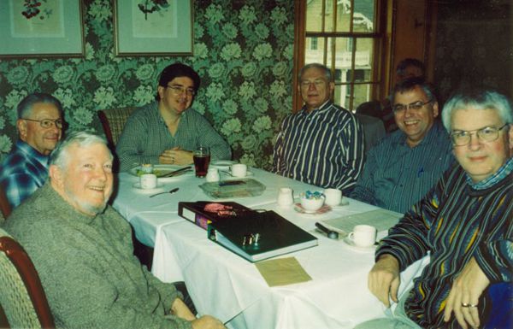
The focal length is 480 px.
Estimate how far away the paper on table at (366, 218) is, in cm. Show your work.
Edges: (321, 221), (399, 219)
Real size ≈ 28.7 cm
Size in pixels = √((399 − 321)² + (221 − 219)²) = 78 px
Depth = focal length × real size / size in pixels = 480 × 28.7 / 78 = 176.6 cm
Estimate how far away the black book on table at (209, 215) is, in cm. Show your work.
Edges: (177, 210), (252, 210)
Real size ≈ 27.1 cm
Size in pixels = 252 − 177 = 75 px
Depth = focal length × real size / size in pixels = 480 × 27.1 / 75 = 173.4 cm
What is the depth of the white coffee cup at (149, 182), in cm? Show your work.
Edges: (139, 181), (157, 181)
Real size ≈ 8.0 cm
Size in pixels = 157 − 139 = 18 px
Depth = focal length × real size / size in pixels = 480 × 8.0 / 18 = 213.3 cm
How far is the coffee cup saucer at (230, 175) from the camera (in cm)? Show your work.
Edges: (222, 173), (253, 173)
Real size ≈ 16.0 cm
Size in pixels = 253 − 222 = 31 px
Depth = focal length × real size / size in pixels = 480 × 16.0 / 31 = 247.7 cm
